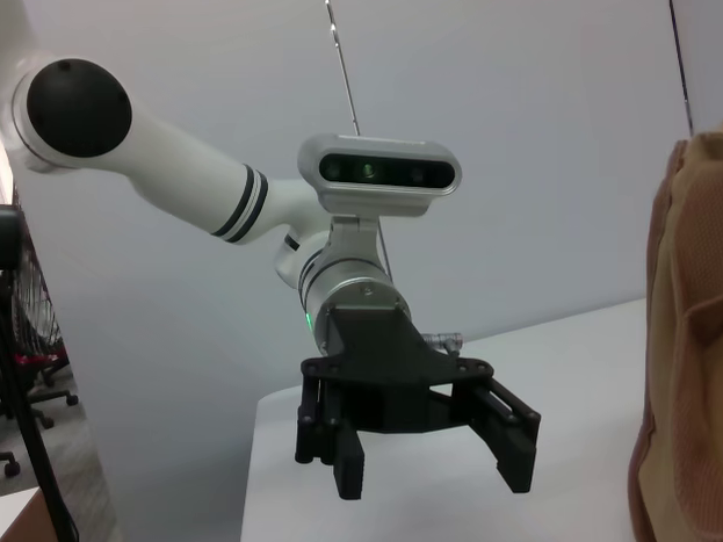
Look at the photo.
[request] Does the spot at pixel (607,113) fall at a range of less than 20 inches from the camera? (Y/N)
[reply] N
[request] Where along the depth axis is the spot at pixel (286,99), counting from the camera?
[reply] 32.3 inches
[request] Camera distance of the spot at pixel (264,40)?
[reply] 31.9 inches
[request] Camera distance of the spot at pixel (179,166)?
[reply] 19.4 inches
